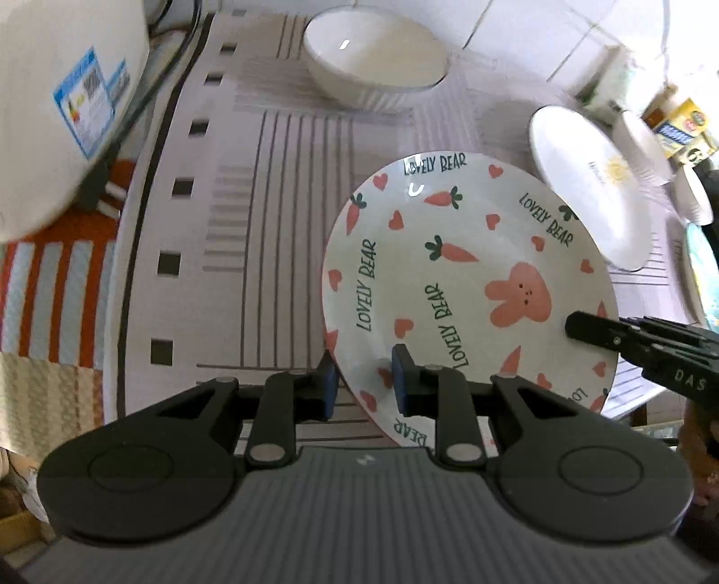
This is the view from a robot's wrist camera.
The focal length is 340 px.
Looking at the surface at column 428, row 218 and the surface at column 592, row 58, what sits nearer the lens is the surface at column 428, row 218.
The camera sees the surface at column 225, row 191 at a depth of 208 millimetres.
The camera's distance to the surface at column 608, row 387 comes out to 157 millimetres.
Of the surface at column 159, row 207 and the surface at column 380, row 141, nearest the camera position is the surface at column 159, row 207.
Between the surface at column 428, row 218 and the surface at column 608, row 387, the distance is 154 millimetres.
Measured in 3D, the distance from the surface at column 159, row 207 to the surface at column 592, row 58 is 535 millimetres.
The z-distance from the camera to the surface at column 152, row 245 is 186 millimetres.
